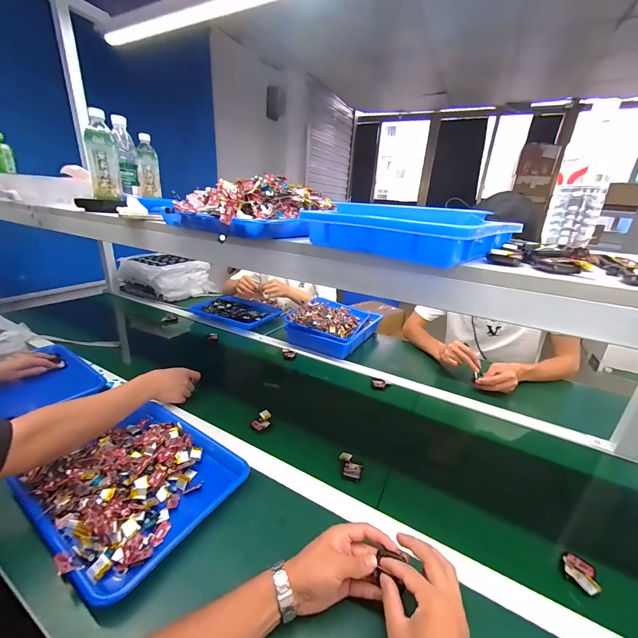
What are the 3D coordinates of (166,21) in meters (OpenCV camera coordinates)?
(-0.642, -1.257, 1.279)

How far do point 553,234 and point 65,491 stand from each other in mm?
901

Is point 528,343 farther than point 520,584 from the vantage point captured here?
Yes

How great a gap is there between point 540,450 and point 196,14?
7.526ft

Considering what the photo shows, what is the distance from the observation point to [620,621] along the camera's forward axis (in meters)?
0.378

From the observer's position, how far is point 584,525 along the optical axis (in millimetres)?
691

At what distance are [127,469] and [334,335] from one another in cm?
62.1

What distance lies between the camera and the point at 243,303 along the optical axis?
1.306 metres

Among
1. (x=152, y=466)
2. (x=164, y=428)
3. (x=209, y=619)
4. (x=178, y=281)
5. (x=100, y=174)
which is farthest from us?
(x=178, y=281)

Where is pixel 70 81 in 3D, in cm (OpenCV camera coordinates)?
(-83.4, -79.9, 101.9)

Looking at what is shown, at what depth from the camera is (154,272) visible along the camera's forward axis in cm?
123.8

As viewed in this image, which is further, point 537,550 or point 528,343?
point 528,343

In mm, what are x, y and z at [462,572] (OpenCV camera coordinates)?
(209, 369, 441)

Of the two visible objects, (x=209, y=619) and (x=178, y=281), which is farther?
(x=178, y=281)

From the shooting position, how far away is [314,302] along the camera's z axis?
3.846ft

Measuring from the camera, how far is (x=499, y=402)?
33.61 inches

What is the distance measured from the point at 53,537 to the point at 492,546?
2.109 feet

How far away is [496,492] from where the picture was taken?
3.547ft

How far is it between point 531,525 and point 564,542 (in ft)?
0.962

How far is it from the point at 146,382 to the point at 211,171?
5.605 feet

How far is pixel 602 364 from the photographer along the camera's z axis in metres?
2.133

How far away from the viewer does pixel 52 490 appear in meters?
0.471

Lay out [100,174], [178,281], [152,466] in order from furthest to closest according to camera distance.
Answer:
[178,281] > [100,174] > [152,466]
